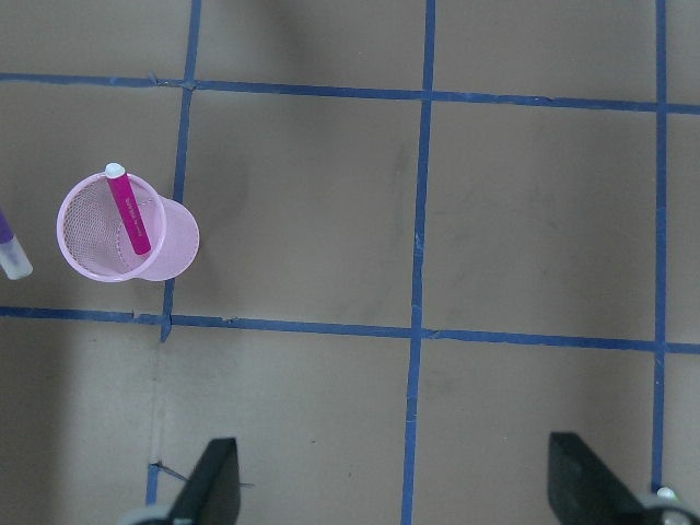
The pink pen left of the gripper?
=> Yes.
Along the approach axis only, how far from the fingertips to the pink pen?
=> 24.2 cm.
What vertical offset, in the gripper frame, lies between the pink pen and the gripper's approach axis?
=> 10.1 cm up.
